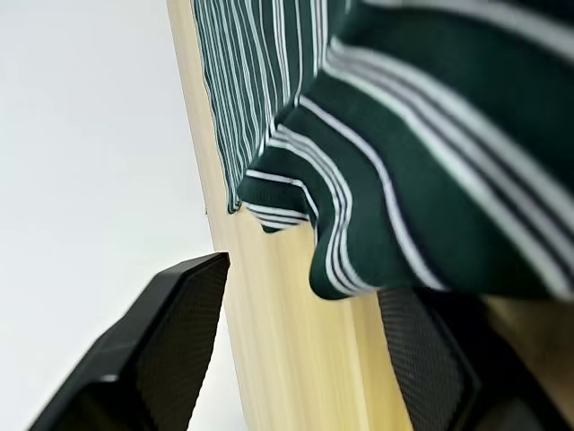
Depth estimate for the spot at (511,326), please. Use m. 0.069 m
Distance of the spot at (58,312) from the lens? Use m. 0.579 m
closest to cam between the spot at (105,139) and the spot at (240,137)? the spot at (240,137)
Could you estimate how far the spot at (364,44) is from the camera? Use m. 0.070 m
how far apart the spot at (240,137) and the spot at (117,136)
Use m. 0.518 m
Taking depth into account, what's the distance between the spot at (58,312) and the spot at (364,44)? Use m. 0.757 m
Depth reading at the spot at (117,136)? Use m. 0.600 m
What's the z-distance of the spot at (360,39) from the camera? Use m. 0.071 m
